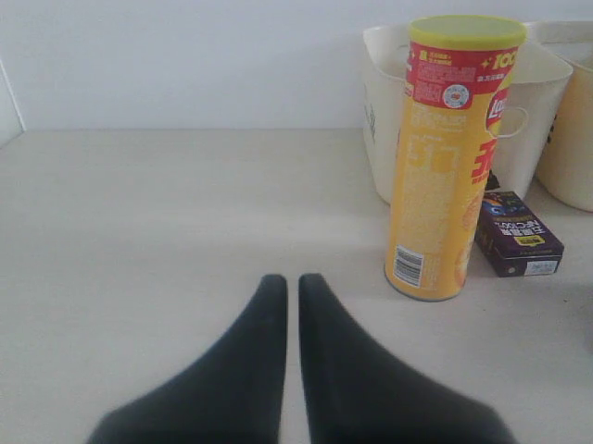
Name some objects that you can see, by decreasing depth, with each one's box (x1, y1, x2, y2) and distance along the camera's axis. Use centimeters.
1. white plastic basket: [527, 21, 593, 211], 46.2 cm
2. white plastic basket: [363, 25, 573, 203], 46.0 cm
3. dark purple small box: [475, 191, 564, 277], 37.6 cm
4. orange chip canister: [385, 16, 526, 301], 27.6 cm

